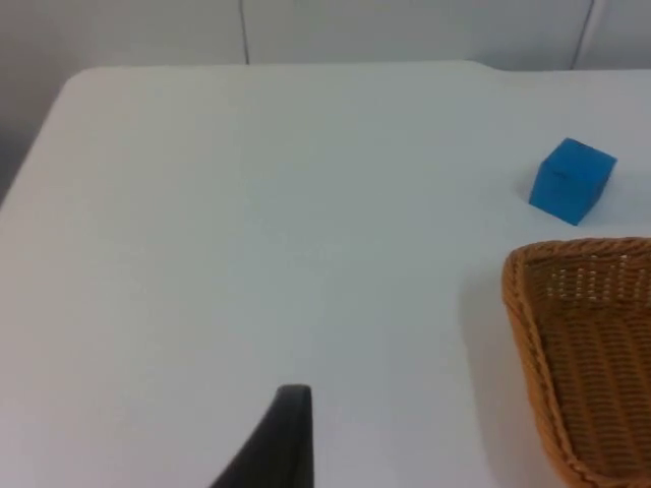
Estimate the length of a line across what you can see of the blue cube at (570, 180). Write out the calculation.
Physical size ~ 6.7 cm
Edge pixels: (554, 215), (587, 145)
Apparent size = sqrt((587 - 554)**2 + (215 - 145)**2) = 77 px
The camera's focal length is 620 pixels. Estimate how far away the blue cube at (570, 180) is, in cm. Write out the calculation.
Depth = focal length * physical size / apparent size = 620 * 6.7 / 77 = 53.9 cm
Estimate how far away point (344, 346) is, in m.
0.480
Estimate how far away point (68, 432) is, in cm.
43.5
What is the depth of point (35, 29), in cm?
71.5
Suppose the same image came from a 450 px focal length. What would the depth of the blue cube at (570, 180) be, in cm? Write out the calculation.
Depth = focal length * physical size / apparent size = 450 * 6.7 / 77 = 39.2 cm
